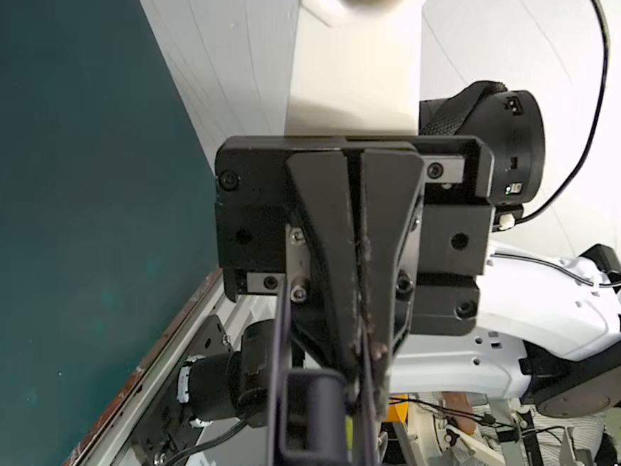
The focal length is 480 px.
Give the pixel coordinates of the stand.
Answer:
(308, 422)

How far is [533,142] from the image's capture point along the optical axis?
0.786 ft

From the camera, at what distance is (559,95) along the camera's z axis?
62.5cm

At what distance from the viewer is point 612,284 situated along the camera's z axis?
388 mm

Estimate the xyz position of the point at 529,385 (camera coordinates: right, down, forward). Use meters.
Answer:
(0.179, 0.117, 0.410)

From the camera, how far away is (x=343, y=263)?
0.143 meters

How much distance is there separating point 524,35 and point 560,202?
8.35 inches

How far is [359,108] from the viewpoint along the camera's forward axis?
6.67 inches

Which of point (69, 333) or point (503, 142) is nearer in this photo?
point (503, 142)

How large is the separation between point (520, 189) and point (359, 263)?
136 mm

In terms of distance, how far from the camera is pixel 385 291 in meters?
0.138

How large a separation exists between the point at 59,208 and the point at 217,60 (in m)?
0.359

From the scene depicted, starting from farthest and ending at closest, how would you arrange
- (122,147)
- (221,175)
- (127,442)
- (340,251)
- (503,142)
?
(122,147), (127,442), (503,142), (221,175), (340,251)

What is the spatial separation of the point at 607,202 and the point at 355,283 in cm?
64.7

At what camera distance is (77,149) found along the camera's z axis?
1.451ft

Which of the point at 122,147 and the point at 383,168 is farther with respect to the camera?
the point at 122,147

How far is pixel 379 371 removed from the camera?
0.425ft

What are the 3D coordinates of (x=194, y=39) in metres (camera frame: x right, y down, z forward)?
(-0.168, -0.260, 0.674)
